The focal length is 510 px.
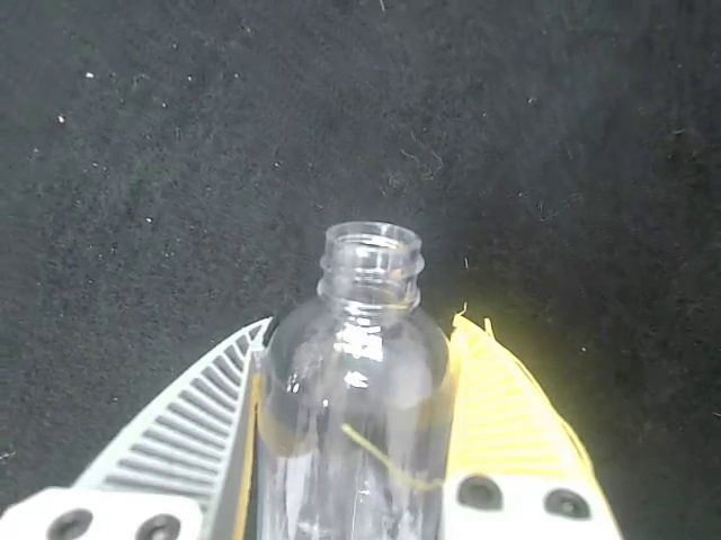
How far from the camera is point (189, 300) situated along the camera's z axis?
166 millimetres

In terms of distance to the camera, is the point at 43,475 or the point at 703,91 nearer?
the point at 703,91

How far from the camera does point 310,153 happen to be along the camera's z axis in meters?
0.150

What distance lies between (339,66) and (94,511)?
120mm

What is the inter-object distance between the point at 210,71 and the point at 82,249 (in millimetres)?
71

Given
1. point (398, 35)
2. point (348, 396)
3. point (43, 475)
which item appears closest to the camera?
point (348, 396)

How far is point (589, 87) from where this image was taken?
0.136 m

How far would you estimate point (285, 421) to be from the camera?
105 millimetres

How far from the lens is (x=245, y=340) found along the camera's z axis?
0.119 m

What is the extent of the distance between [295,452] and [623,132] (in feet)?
0.384

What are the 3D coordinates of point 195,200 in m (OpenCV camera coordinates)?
(-0.047, -0.020, 0.158)

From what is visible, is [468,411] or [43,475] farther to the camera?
[43,475]

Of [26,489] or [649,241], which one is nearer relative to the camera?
[649,241]

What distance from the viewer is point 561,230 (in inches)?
5.74

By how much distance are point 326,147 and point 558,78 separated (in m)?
0.065

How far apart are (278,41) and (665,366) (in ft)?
0.478

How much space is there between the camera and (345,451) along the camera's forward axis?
10.1 centimetres

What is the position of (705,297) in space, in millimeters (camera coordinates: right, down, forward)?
(101, 9, 144)

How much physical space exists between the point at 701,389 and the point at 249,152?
0.151 meters

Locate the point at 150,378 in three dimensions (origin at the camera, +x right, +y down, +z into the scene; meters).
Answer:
(-0.067, 0.039, 0.175)

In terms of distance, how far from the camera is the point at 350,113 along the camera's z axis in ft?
0.479

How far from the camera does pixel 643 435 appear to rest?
0.513 ft

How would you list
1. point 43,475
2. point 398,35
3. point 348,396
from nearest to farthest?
point 348,396, point 398,35, point 43,475
